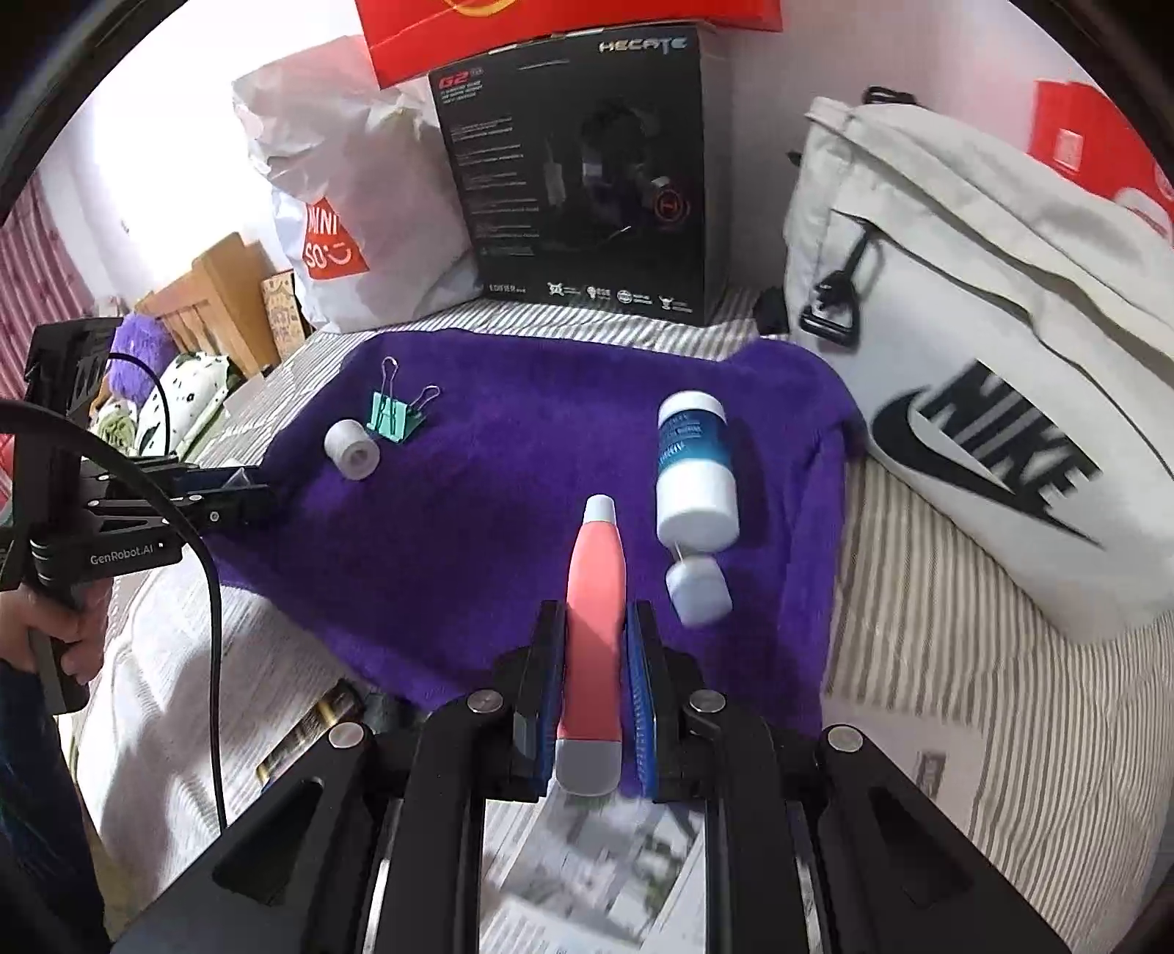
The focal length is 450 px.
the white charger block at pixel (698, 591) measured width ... 2.3 cm.
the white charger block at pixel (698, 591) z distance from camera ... 17.3 cm.
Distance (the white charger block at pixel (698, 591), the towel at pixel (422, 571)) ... 13.6 cm.
